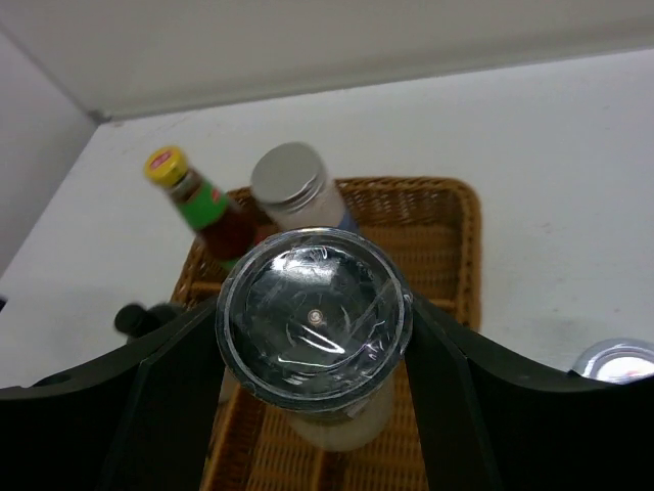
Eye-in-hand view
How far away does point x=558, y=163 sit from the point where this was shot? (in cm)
41.4 cm
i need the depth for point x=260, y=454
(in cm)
34.9 cm
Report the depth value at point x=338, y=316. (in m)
0.126 m
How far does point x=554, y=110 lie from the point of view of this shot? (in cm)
45.0 cm
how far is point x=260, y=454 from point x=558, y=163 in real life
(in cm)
40.7 cm
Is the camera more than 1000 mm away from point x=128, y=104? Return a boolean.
false
